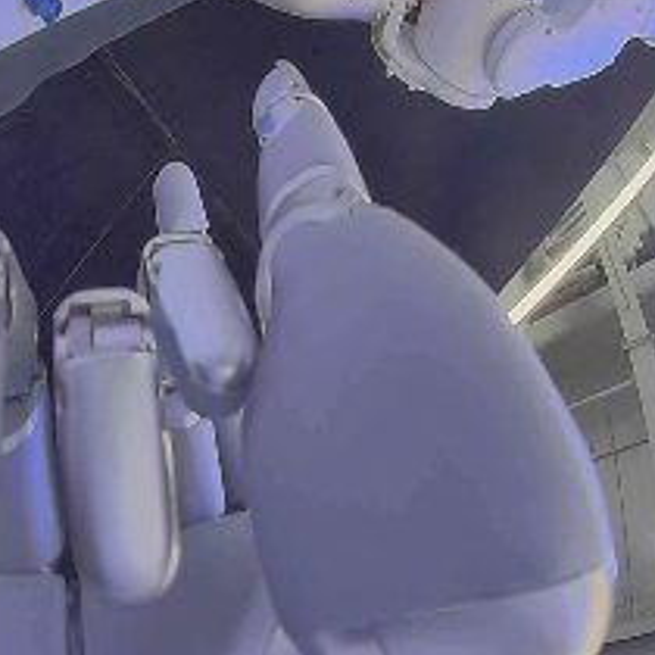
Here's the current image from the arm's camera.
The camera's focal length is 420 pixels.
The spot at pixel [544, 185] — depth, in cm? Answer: It's 118.9 cm away.
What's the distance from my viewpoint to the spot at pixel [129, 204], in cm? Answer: 81.8 cm from the camera.
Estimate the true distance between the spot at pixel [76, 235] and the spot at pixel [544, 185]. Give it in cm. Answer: roughly 127.9 cm
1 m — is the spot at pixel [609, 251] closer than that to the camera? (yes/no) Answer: No.
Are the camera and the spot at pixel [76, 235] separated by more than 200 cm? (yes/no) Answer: No.
